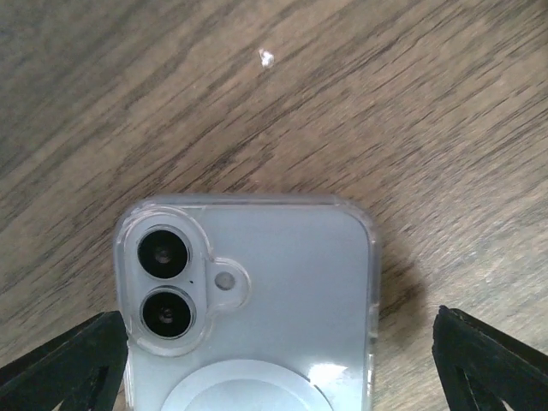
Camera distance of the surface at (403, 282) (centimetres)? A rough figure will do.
Maybe 10 centimetres.
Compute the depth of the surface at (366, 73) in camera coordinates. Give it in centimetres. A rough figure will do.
9 centimetres or so.
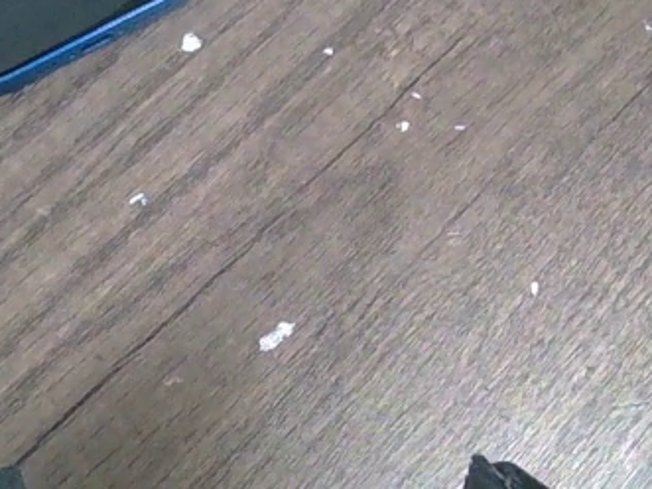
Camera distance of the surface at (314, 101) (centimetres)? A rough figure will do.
Maybe 19 centimetres.
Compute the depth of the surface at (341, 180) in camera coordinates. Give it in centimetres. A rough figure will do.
19 centimetres or so.
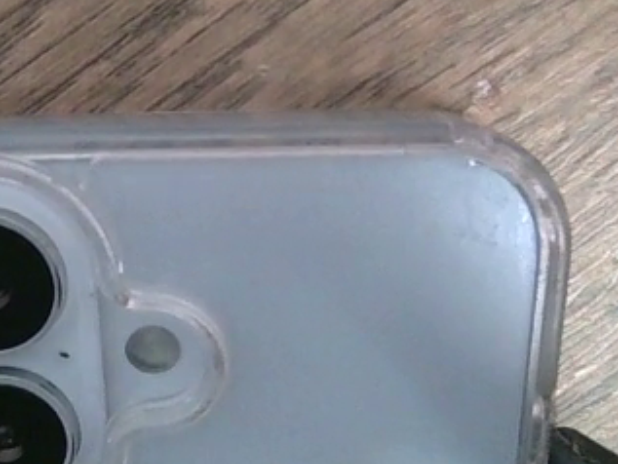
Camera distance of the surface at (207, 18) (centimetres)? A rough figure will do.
Maybe 8 centimetres.
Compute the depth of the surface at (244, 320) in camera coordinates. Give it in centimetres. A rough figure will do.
8 centimetres or so.
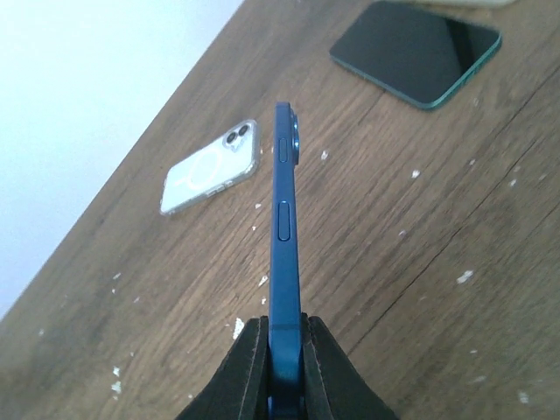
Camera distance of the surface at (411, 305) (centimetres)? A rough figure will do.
Maybe 20 centimetres.
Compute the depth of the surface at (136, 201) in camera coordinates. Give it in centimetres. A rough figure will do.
49 centimetres or so.
